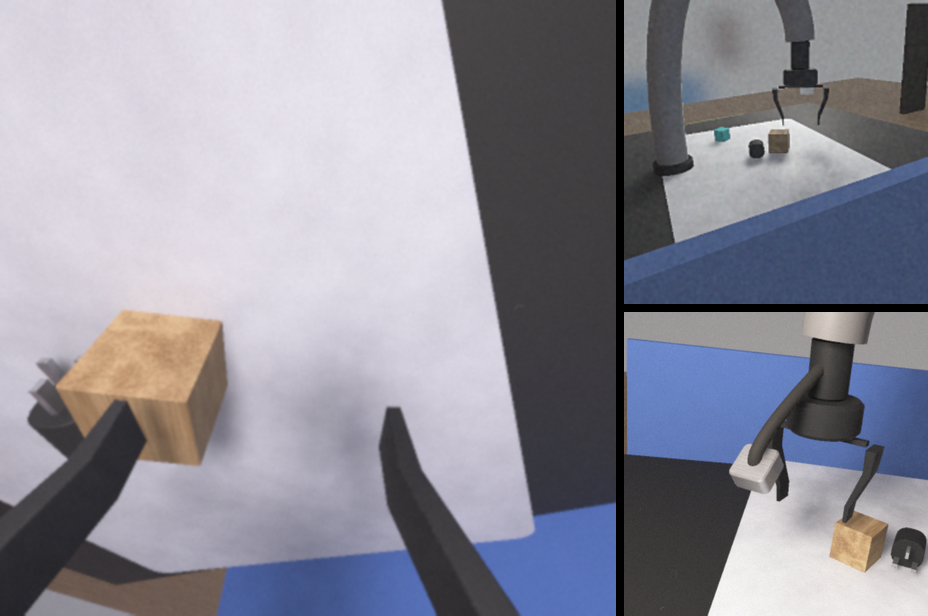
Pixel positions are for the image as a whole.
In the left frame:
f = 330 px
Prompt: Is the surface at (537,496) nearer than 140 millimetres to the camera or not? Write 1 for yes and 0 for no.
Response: 0

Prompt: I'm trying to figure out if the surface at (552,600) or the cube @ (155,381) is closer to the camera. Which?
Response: The cube @ (155,381).

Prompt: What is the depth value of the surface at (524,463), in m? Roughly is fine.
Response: 0.22 metres.

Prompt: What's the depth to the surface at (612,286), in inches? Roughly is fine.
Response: 5 inches.

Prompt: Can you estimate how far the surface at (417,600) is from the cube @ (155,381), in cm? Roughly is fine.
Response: 53 centimetres.

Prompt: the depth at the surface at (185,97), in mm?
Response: 105 millimetres.

